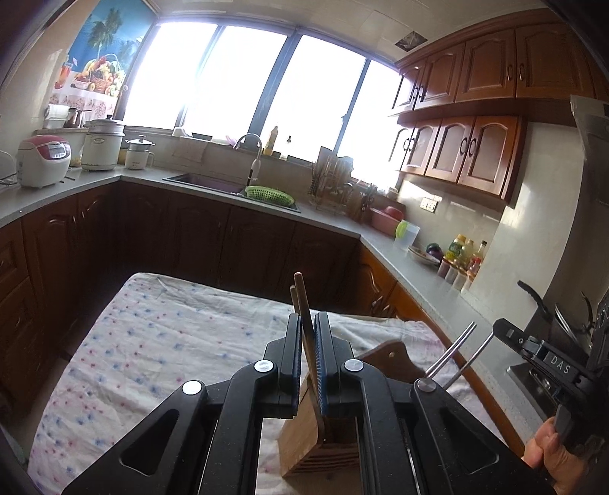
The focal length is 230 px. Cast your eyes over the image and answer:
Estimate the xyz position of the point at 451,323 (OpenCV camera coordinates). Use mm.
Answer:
(420, 183, 579)

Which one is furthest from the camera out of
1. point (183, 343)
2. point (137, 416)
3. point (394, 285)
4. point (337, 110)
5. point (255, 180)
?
point (337, 110)

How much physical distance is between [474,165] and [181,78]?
2.15 metres

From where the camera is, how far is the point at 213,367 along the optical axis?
29.9cm

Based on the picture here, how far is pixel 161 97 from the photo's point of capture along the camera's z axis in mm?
1299

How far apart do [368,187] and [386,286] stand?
0.86 meters

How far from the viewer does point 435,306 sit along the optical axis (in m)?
0.66

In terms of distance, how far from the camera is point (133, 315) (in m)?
0.31

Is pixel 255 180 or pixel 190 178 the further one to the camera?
pixel 255 180

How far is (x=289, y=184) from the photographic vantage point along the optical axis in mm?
1602

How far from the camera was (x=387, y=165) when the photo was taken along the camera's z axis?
5.420ft

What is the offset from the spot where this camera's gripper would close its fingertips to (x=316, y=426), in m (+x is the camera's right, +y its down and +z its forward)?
(0.006, 0.088, 0.011)

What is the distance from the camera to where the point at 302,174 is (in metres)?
1.59

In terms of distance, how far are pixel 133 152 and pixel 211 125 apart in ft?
2.29

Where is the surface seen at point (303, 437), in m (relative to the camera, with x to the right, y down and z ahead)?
(-0.004, 0.152, 0.159)

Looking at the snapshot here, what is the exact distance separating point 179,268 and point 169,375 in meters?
1.08

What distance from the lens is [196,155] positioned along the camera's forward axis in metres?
1.41

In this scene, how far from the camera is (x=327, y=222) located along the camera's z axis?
1.26 meters

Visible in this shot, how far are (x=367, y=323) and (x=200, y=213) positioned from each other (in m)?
0.97

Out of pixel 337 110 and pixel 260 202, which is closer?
pixel 260 202

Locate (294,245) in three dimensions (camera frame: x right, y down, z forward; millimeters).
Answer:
(-76, -80, 1237)

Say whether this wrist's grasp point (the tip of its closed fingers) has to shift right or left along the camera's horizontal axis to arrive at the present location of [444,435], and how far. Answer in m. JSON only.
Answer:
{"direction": "right", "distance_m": 0.038}

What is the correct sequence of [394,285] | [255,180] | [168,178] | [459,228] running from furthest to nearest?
[255,180], [459,228], [168,178], [394,285]

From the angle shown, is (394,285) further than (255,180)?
No

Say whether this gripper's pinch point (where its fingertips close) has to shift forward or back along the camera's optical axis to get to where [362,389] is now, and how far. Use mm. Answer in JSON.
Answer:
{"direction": "back", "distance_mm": 63}

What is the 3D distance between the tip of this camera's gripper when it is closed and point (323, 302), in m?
1.30

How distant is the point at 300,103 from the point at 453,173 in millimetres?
1272
